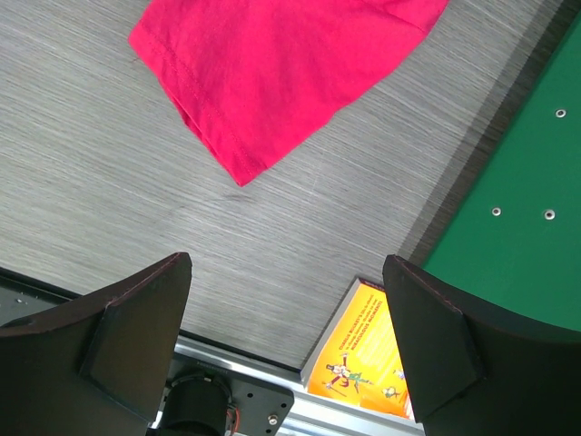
Would the gripper have to move left or right to meet the shirt at (272, 73)?
I'd say left.
how far ahead along the gripper direction is the shirt at (272, 73)
Roughly is fine.
Something like 19 cm.
